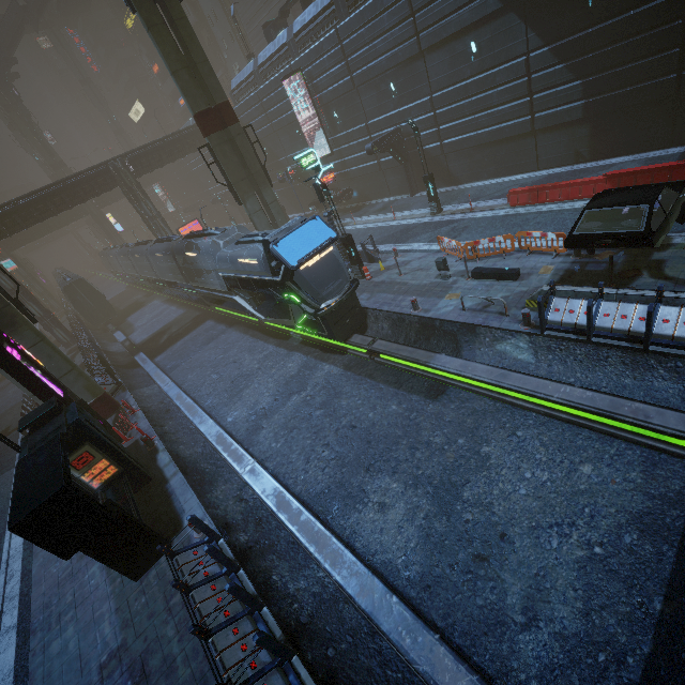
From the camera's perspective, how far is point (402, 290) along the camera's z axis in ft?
52.1

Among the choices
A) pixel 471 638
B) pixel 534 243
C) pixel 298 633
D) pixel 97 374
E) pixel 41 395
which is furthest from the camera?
pixel 97 374

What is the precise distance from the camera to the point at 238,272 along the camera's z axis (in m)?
16.3

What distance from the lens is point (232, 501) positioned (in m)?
11.0

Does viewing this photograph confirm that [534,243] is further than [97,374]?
No

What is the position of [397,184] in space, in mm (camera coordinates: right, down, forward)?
(4607, -13194, 28625)

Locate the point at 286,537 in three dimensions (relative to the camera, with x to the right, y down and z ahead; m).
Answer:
(-1.57, 5.44, 9.55)

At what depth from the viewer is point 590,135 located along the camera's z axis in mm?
18281

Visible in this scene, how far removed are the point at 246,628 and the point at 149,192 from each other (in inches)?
3306

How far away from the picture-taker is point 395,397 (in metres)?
12.2

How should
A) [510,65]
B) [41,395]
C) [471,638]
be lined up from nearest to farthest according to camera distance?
[471,638]
[41,395]
[510,65]

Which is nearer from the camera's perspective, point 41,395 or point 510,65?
point 41,395

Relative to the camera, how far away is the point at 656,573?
6215mm

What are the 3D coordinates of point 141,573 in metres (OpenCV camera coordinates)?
(-5.38, 6.19, 9.19)

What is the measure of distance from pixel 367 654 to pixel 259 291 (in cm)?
1318

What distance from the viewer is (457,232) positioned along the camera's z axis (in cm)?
1852

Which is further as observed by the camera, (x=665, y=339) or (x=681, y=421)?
(x=665, y=339)

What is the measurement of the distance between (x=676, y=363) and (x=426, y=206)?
62.2 ft

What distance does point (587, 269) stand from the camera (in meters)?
11.9

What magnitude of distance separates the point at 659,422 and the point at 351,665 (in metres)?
8.15

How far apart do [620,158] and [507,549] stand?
67.2 ft

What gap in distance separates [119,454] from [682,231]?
66.4 ft

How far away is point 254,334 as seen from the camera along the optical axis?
21.3 m
